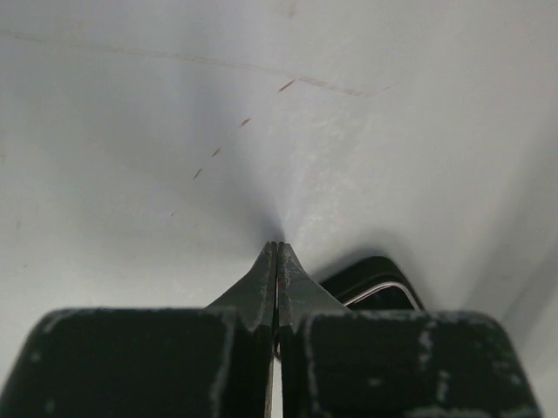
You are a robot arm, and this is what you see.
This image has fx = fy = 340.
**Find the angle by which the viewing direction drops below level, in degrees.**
61 degrees

